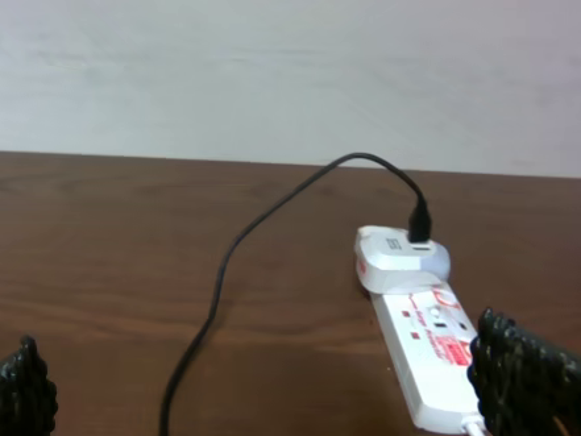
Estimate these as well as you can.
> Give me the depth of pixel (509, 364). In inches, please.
~3.3 inches
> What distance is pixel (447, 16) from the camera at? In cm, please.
~54.4 centimeters
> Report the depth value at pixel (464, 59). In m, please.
~0.574 meters
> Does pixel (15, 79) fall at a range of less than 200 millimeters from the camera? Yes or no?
No
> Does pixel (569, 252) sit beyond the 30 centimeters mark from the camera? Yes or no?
Yes
